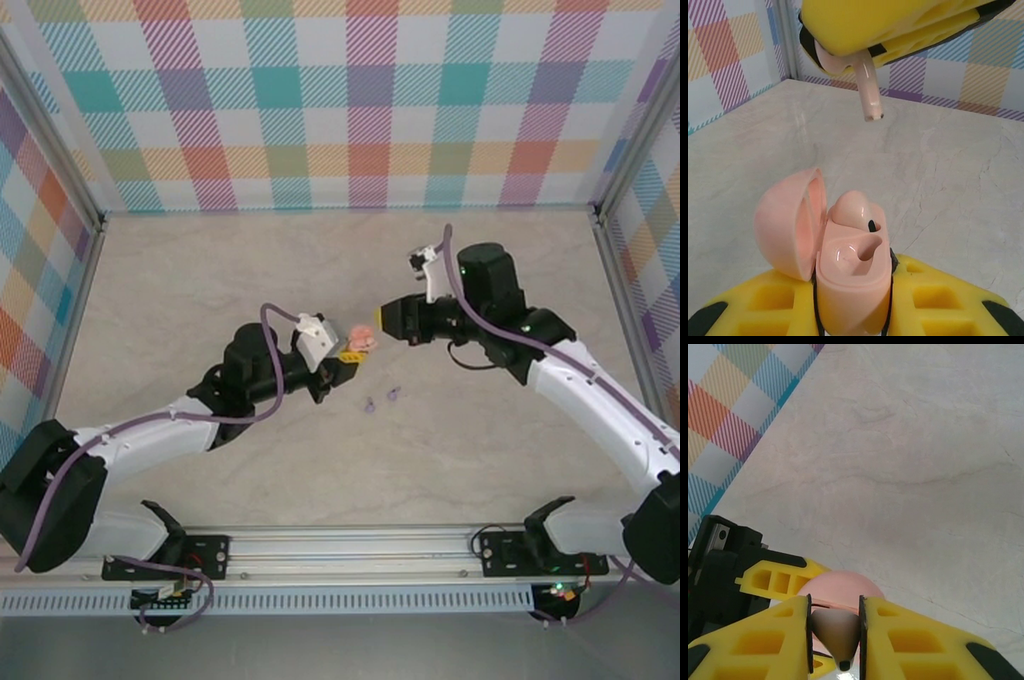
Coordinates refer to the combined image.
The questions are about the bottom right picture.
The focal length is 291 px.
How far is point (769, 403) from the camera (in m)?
0.74
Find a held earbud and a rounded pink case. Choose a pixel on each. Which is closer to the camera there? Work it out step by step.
Held earbud: pixel (836, 631), depth ≈ 8.8 cm
Rounded pink case: pixel (839, 585), depth ≈ 13.4 cm
Depths: 8.8 < 13.4
Closer to the camera: held earbud
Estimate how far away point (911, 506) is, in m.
0.38
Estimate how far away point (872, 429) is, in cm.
48.4
